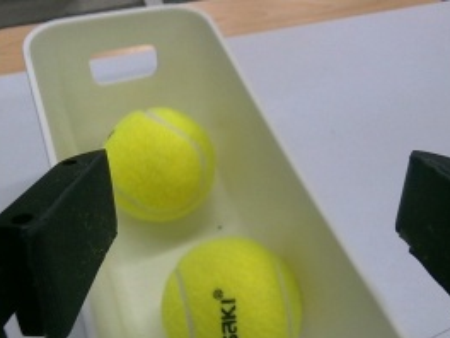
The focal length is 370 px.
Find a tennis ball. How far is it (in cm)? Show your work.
Pixel: (232, 297)
Endpoints: (162, 309), (300, 309)
Size in the image = 300 − 162 = 138 px
True size ≈ 6.4 cm
Depth = focal length × true size / size in the image = 370 × 6.4 / 138 = 17.2 cm
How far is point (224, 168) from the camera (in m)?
0.242
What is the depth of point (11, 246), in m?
0.068
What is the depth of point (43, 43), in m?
0.195
